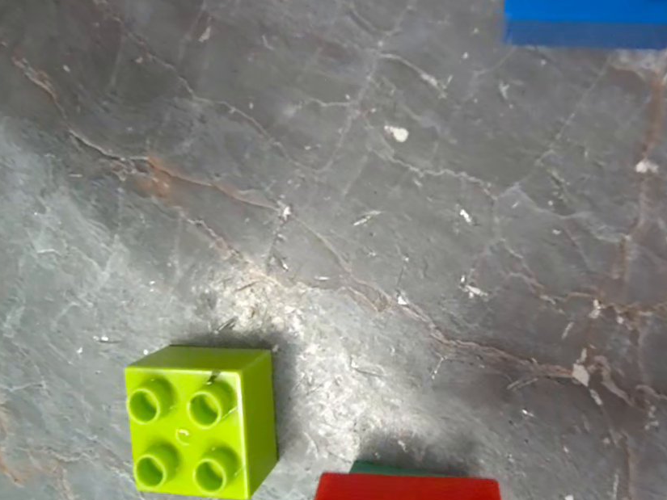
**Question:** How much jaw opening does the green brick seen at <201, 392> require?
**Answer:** 3.6 centimetres

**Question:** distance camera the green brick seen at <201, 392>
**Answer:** 12.9 centimetres

